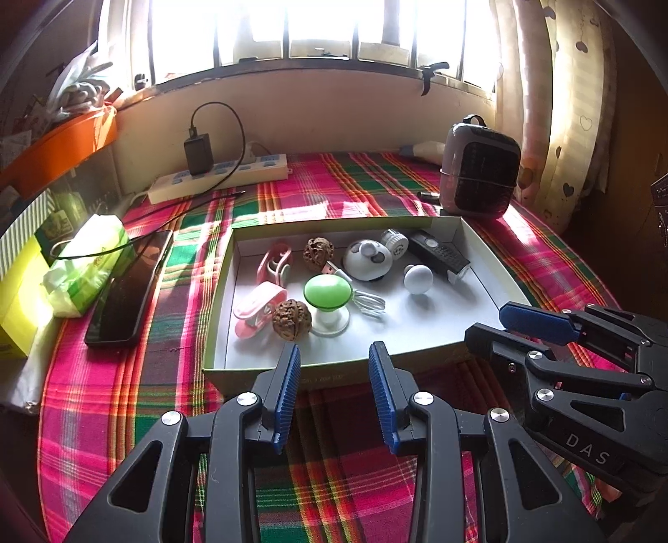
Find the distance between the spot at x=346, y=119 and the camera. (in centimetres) 46
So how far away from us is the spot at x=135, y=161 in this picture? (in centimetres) 37
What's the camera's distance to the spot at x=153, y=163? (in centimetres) 39
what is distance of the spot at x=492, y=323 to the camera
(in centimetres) 19
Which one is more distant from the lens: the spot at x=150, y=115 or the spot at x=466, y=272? spot at x=150, y=115
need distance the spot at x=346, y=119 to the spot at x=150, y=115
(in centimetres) 41
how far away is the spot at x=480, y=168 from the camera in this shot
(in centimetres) 27
